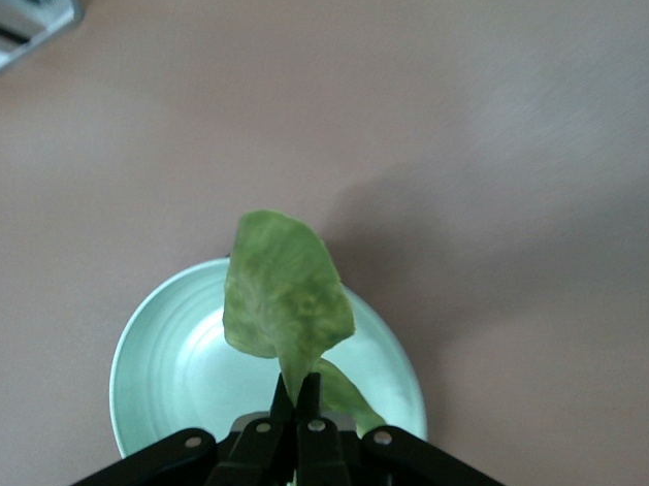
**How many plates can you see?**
You can see one plate.

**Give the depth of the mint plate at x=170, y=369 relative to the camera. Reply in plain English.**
The mint plate at x=170, y=369 appears at a camera distance of 0.269 m.

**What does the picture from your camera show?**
Your black gripper is holding a green, leafy item above a pale mint green plate on a plain, brownish-grey surface.

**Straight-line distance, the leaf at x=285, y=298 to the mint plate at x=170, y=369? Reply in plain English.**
The actual distance between the leaf at x=285, y=298 and the mint plate at x=170, y=369 is close to 0.164 m.

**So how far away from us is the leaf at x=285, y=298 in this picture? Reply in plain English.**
The distance from the camera to the leaf at x=285, y=298 is 0.148 m.

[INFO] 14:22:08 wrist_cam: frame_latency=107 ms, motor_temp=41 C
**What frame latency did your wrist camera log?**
107 ms

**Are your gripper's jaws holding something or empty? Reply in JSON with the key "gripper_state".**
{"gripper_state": "holding something"}

